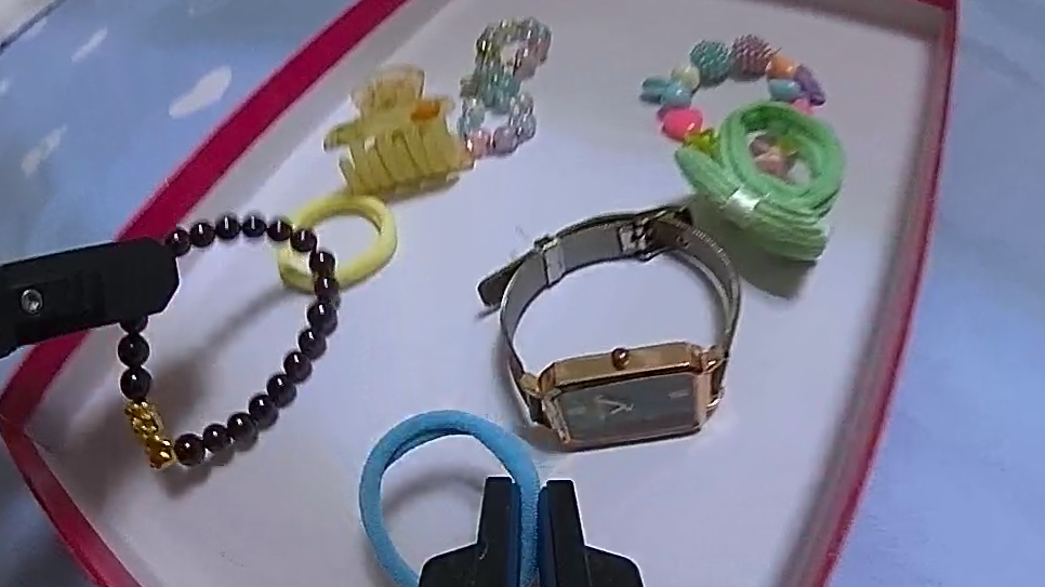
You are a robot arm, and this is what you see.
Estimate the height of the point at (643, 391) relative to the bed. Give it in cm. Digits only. 1.7
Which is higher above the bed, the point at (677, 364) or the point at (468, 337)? point at (677, 364)
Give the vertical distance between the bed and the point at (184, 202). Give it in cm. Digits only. 1.8
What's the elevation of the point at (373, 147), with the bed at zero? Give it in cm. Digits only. 1.9
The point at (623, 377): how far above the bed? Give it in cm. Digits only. 2.2
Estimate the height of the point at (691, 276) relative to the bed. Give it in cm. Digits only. 0.0
